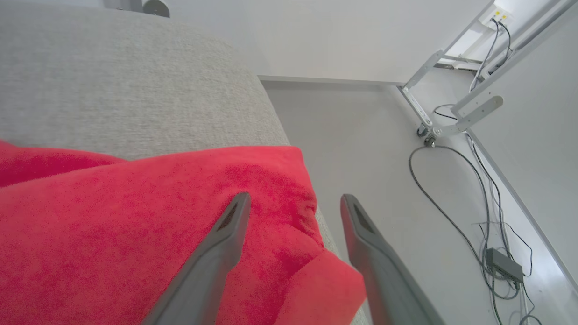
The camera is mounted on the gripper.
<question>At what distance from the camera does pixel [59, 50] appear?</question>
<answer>6.7 in from the camera.</answer>
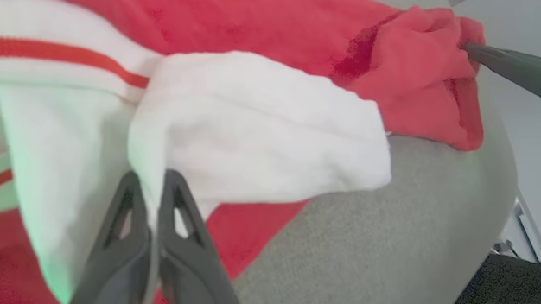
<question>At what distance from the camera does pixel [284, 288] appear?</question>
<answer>8.2 in from the camera.</answer>
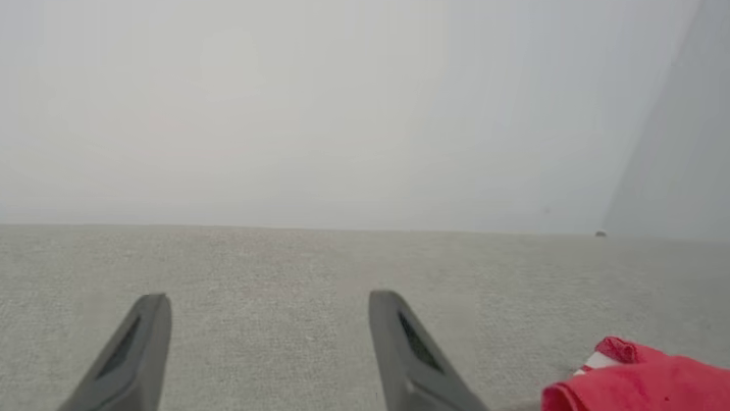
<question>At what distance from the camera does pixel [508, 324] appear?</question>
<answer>13.6 in from the camera.</answer>
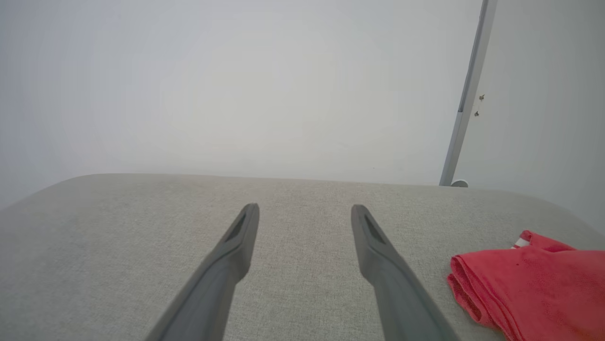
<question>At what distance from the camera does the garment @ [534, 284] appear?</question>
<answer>7.0 in from the camera.</answer>
